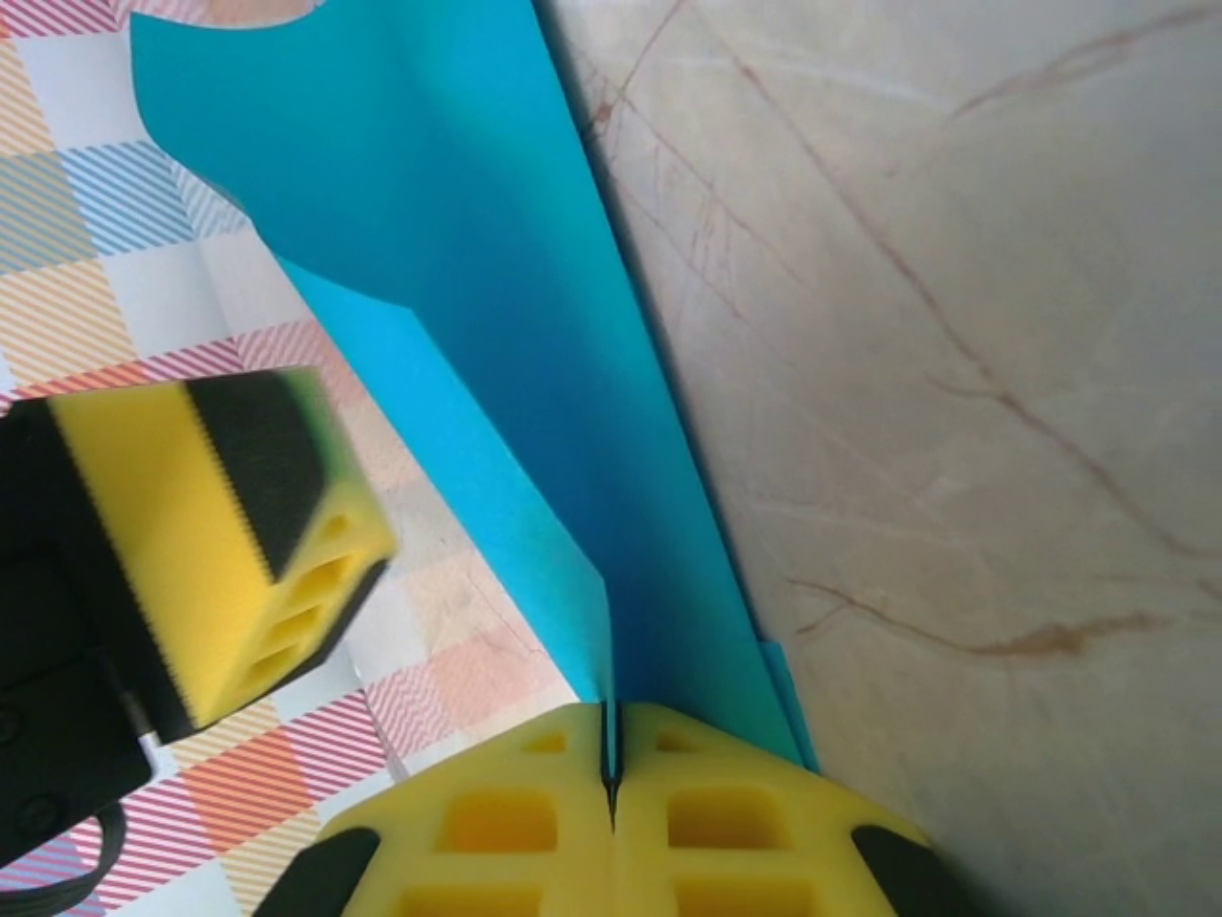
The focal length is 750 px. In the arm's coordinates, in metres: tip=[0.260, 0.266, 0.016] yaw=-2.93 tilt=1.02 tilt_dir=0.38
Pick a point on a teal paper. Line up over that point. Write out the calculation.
Teal paper: at (392, 138)
Spot straight below the gripper: (675, 709)
Gap right in the image: about -0.045 m
Gap up in the image: about 0.064 m
Image right, in the arm's axes = (cos(yaw), sin(yaw)) = (cos(-2.93), sin(-2.93)) = (-0.978, -0.210)
Image up, in the arm's axes = (-sin(yaw), cos(yaw)) = (0.210, -0.978)
Move = gap right * image right + gap up * image up = -0.045 * (-0.978, -0.210) + 0.064 * (0.210, -0.978) = (0.057, -0.053) m
Target = tip + move = (0.260, 0.266) + (0.057, -0.053) = (0.317, 0.213) m
Distance to move = sqrt(0.057^2 + (-0.053)^2) = 0.078 m
Lined up before the move (within 0.02 m)? 0.078 >= 0.02, so no
